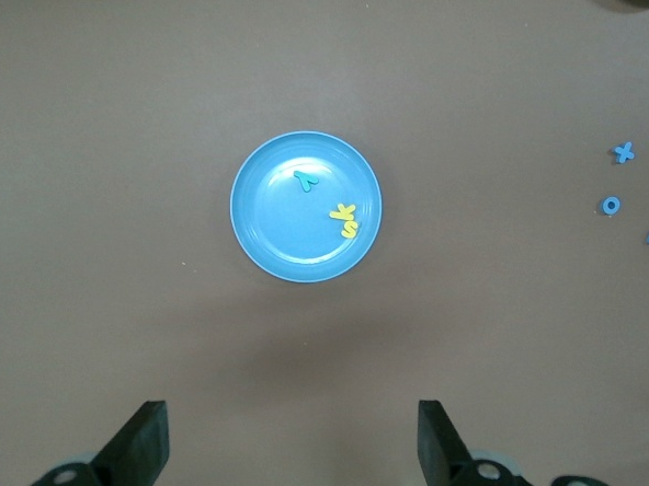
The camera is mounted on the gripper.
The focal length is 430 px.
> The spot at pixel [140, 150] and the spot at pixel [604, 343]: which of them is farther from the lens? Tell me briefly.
It would be the spot at pixel [604, 343].
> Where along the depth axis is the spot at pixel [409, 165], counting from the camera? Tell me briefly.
It's about 0.582 m away.
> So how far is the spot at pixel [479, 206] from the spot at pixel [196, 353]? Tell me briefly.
About 0.448 m, straight-line.
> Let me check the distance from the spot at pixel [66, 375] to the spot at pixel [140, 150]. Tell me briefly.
I get 0.333 m.
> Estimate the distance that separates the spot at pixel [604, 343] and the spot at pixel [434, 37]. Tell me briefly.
Roughly 0.512 m in a straight line.
